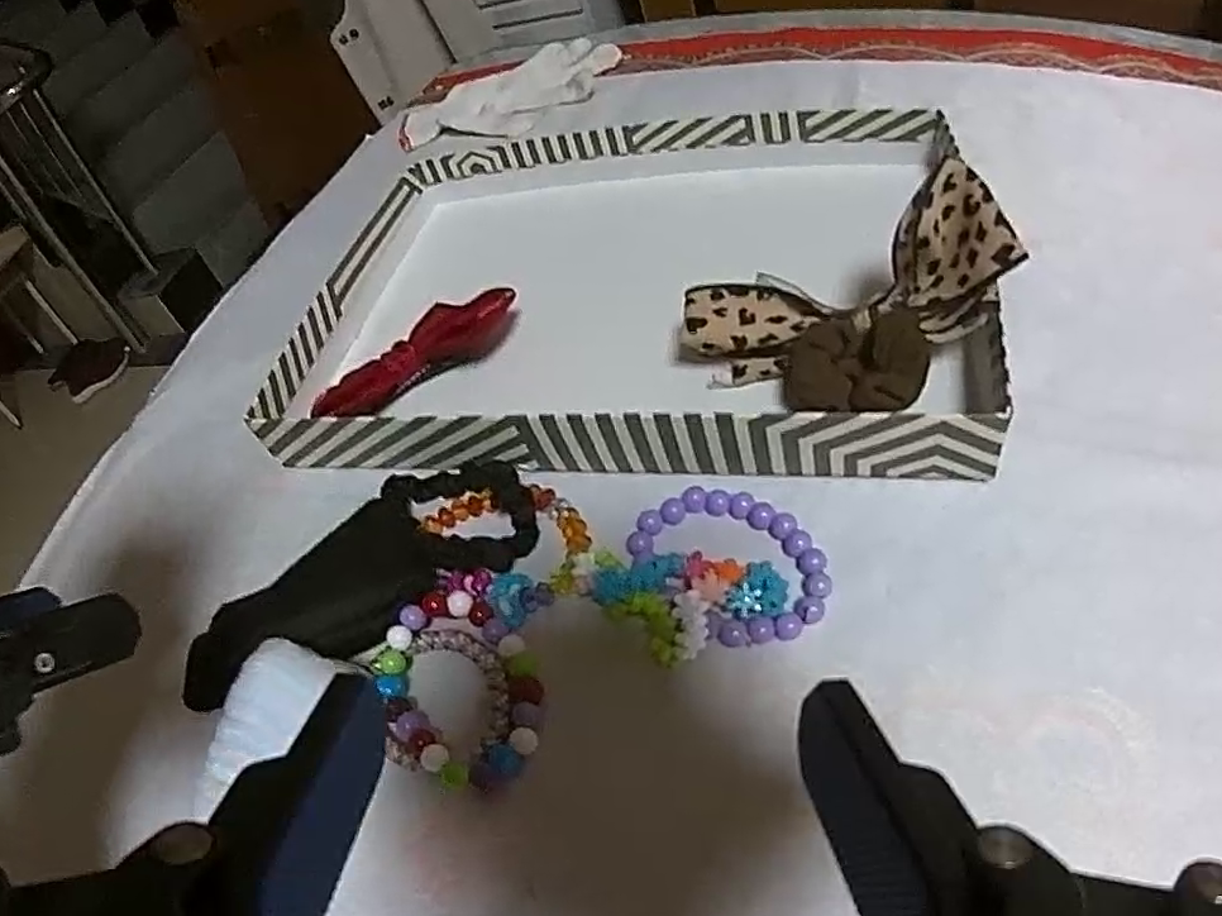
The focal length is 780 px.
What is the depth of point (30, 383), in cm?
237.4
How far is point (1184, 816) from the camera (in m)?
0.168
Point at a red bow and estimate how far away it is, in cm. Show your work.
Position in the image: (454, 334)
Endpoints: (312, 406), (513, 302)
Size in the image = √((513 − 312)² + (406 − 302)²) = 226 px
Physical size ≈ 10.4 cm
Depth = focal length × physical size ÷ size in the image = 780 × 10.4 ÷ 226 = 35.9 cm
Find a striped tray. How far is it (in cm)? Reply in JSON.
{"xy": [567, 443], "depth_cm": 29.7}
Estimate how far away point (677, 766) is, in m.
0.233
